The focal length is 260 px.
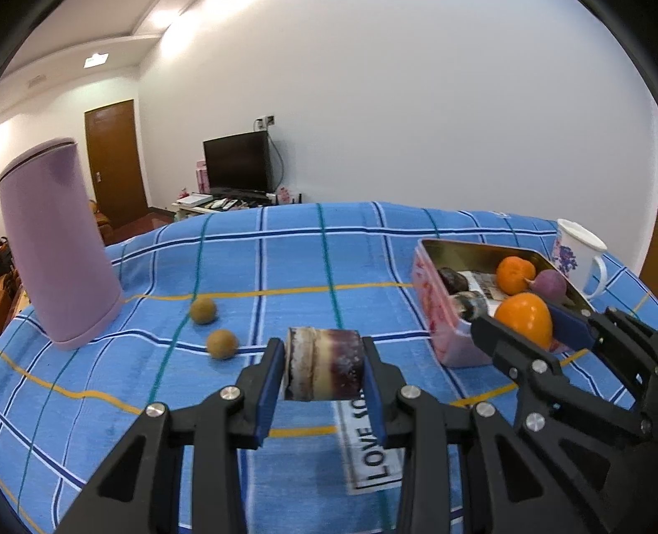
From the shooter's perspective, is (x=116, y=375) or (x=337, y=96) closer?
(x=116, y=375)

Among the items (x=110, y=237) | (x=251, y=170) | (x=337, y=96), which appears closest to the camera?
(x=337, y=96)

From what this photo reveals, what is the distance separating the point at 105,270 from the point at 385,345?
0.328m

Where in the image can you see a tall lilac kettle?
(57, 254)

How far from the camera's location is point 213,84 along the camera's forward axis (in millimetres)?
1671

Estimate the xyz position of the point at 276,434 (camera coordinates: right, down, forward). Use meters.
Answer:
(-0.033, 0.107, 0.135)

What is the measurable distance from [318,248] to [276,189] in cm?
157.6

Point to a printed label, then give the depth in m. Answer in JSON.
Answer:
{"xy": [371, 447], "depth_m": 0.126}

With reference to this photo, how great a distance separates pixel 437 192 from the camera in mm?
1192

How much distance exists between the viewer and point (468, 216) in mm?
345

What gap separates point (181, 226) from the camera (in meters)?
0.314

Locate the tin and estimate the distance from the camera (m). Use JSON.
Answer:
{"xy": [427, 283], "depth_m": 0.236}

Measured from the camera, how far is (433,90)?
0.954 meters

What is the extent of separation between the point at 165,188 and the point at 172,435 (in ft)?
12.417

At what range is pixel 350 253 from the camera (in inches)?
12.14

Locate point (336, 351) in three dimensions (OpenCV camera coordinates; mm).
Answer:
(3, 36, 103)

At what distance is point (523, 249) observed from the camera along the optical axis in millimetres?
278

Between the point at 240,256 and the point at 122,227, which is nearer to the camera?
the point at 240,256

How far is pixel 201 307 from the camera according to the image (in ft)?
0.727

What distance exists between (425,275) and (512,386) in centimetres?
14.0
